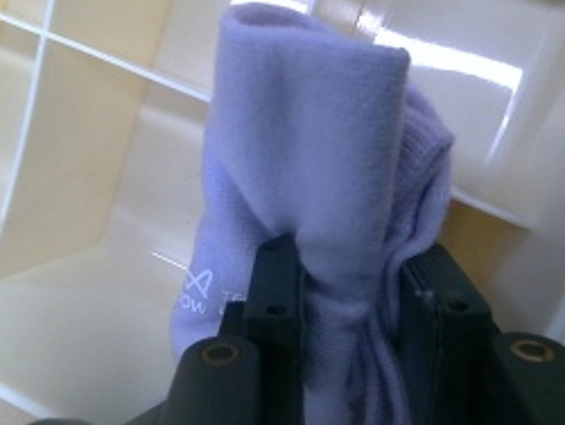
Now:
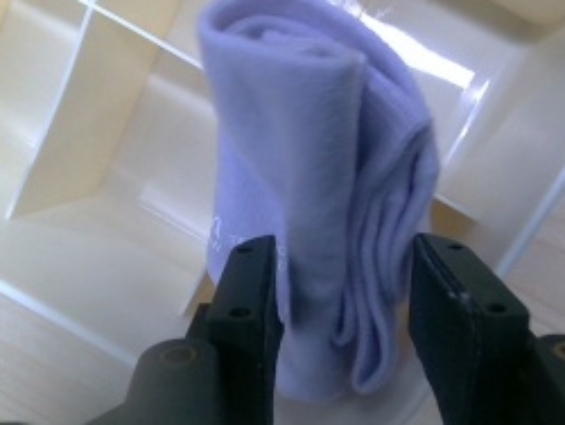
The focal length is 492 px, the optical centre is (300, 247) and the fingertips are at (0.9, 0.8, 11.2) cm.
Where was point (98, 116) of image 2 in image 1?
[84, 159]
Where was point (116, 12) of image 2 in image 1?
[81, 41]
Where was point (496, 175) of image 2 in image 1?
[548, 171]
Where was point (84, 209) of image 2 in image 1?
[83, 263]
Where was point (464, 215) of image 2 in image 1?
[514, 224]
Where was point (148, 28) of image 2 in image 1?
[129, 58]
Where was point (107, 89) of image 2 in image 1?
[91, 128]
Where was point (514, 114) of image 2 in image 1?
[564, 93]
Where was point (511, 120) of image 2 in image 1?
[562, 102]
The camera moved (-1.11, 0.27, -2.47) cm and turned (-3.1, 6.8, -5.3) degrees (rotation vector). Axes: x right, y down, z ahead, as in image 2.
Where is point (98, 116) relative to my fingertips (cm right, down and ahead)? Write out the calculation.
In image 1: (84, 159)
Lens distortion: small
Corrected for the turn = (84, 159) rotated by (3.1, -6.8, 5.3) degrees = (18, 101)
Shift in x = 18 - 98 = -80 px
Pixels from centre = 18 - 300 = -282 px
Depth = (focal length * move right - pixels from centre * move ahead) / shift = (492 * (-1.11) - (-282) * (-2.47)) / (-80) = (-546.12 - 696.54) / (-80) = -1242.66 / (-80) = 15.5 cm
Right of the camera = (x - centre x) * depth / focal length = (98 - 300) * 15.5 / 492 = -6.4 cm
Down from the camera = (y - centre y) * depth / focal length = (116 - 247) * 15.5 / 492 = -4.1 cm
Offset = (right, down, depth) - fingertips = (-6.4, -4.1, 15.5) - (0.9, 0.8, 11.2) = (-7.3, -4.9, 4.3) cm
Would the fingertips close on that exact spot? no
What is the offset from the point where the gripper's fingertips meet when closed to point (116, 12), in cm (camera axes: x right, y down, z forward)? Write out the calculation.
In image 1: (81, 41)
Lens distortion: small
Corrected for the turn = (81, 41) rotated by (3.1, -6.8, 5.3) degrees = (23, -29)
Shift in x = 23 - 116 = -93 px
Pixels from centre = 23 - 300 = -277 px
Depth = (focal length * move right - pixels from centre * move ahead) / shift = (492 * (-1.11) - (-277) * (-2.47)) / (-93) = (-546.12 - 684.19) / (-93) = -1230.31 / (-93) = 13.2 cm
Right of the camera = (x - centre x) * depth / focal length = (116 - 300) * 13.2 / 492 = -4.9 cm
Down from the camera = (y - centre y) * depth / focal length = (12 - 247) * 13.2 / 492 = -6.3 cm
Offset = (right, down, depth) - fingertips = (-4.9, -6.3, 13.2) - (0.9, 0.8, 11.2) = (-5.8, -7.1, 2.0) cm
Would the fingertips close on that exact spot? no
